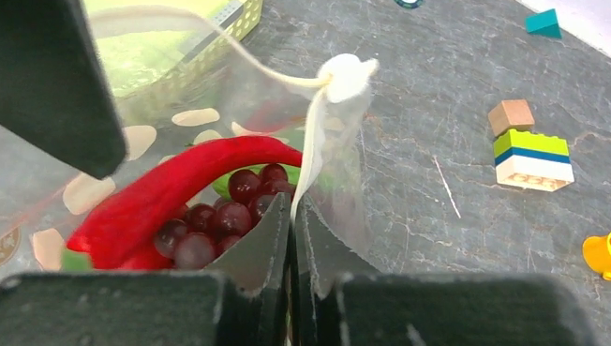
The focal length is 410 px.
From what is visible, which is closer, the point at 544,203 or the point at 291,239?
the point at 291,239

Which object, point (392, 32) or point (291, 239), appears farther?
point (392, 32)

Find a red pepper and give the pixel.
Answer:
(182,185)

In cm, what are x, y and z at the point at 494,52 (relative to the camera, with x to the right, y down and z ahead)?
(23.6, -15.0, 50.2)

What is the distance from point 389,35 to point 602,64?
0.944 ft

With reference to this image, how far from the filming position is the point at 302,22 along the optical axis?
1.557 ft

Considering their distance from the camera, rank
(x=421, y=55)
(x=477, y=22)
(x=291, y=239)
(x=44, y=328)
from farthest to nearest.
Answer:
(x=477, y=22)
(x=421, y=55)
(x=291, y=239)
(x=44, y=328)

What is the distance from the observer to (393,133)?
1.426 feet

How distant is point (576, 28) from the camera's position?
0.54 m

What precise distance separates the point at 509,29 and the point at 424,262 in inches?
13.41

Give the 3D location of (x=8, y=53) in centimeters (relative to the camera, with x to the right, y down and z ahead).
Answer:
(-7.8, -3.1, 10.2)

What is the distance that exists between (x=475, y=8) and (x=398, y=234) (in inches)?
13.22

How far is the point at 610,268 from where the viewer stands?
39.4cm

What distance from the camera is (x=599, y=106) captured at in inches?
19.50

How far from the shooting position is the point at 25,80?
0.11m

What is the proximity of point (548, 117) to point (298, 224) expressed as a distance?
1.546 ft

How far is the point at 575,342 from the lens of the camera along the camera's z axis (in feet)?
0.10

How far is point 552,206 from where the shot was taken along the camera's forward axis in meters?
0.43
